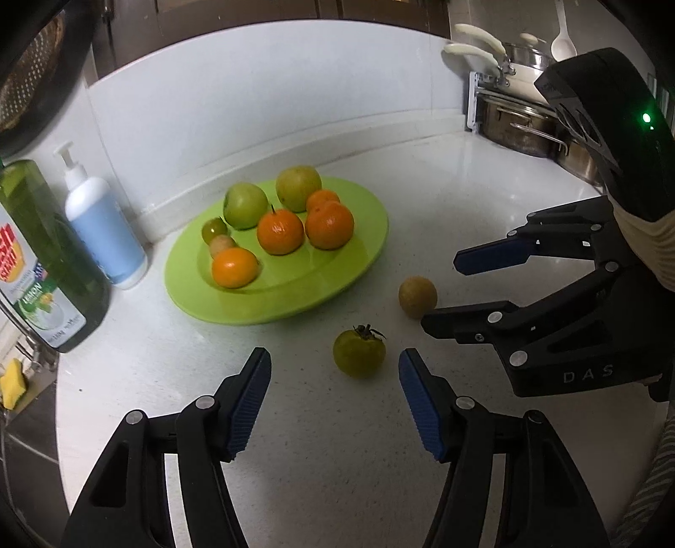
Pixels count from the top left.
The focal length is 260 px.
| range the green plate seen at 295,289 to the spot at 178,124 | 0.271m. |
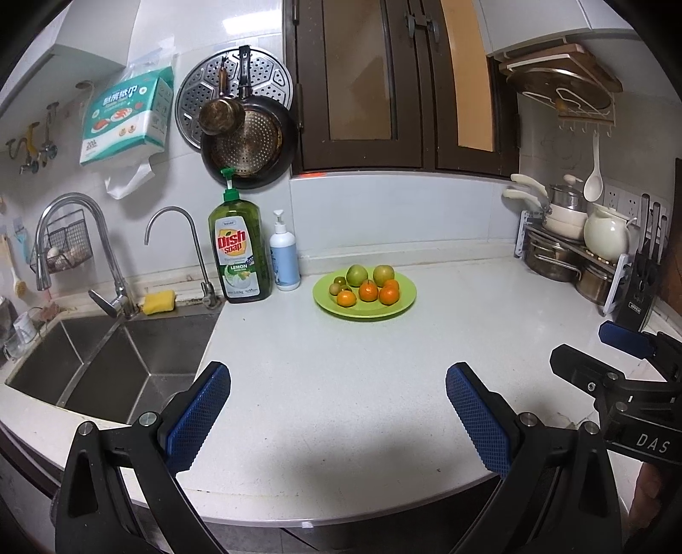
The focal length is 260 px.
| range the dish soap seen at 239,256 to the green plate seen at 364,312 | 0.279m. |
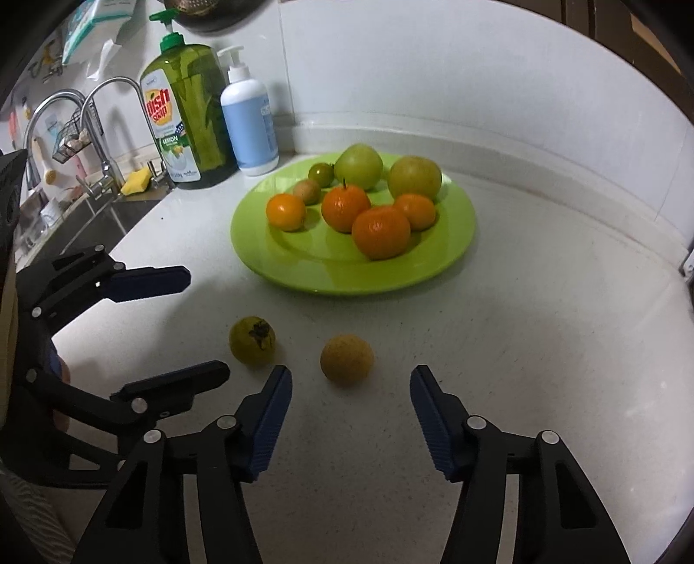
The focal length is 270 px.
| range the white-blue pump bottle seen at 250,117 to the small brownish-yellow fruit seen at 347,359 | 0.299m. |
